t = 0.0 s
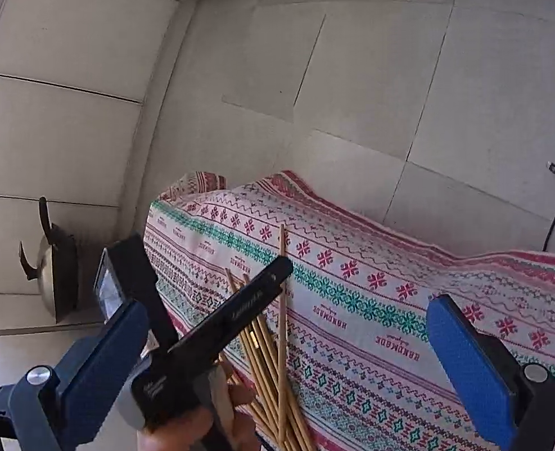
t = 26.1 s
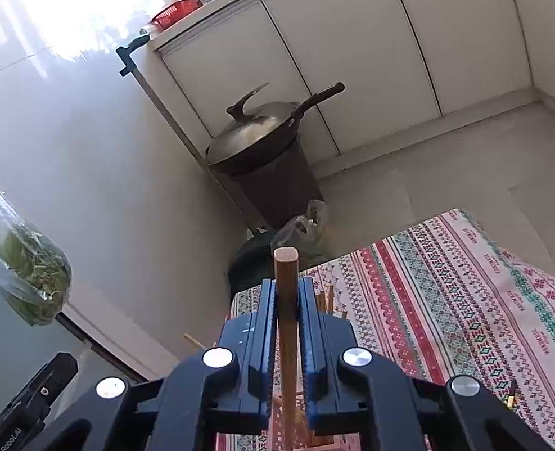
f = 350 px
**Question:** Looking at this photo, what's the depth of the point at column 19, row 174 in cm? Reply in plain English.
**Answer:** About 50.1 cm from the camera.

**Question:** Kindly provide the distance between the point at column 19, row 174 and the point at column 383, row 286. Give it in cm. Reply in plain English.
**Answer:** That's roughly 65.7 cm.

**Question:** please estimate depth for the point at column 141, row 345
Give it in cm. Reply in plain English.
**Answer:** About 53.1 cm.

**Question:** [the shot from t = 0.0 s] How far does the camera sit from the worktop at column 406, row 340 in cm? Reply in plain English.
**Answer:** The worktop at column 406, row 340 sits about 24.9 cm away.

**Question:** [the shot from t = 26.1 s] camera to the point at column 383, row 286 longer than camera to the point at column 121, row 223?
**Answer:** no

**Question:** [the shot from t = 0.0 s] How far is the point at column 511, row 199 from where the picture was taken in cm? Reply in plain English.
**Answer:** 40.5 cm.

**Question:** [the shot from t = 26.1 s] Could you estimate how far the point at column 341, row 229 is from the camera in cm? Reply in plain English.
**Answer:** 107.6 cm from the camera.

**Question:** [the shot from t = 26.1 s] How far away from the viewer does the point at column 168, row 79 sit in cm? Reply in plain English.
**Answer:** It's 107.6 cm away.

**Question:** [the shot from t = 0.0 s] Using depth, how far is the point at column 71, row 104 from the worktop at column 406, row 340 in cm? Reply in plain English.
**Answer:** Best guess: 116.6 cm.

